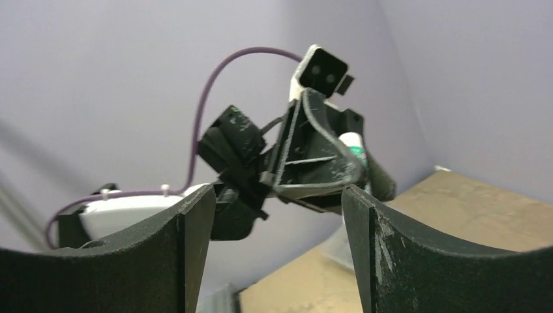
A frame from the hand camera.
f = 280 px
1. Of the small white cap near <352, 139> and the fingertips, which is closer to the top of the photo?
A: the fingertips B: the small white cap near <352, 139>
B
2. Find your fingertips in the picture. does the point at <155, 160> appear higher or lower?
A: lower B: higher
B
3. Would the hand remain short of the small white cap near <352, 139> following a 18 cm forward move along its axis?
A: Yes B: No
B
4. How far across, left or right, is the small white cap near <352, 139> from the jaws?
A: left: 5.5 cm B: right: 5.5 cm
B
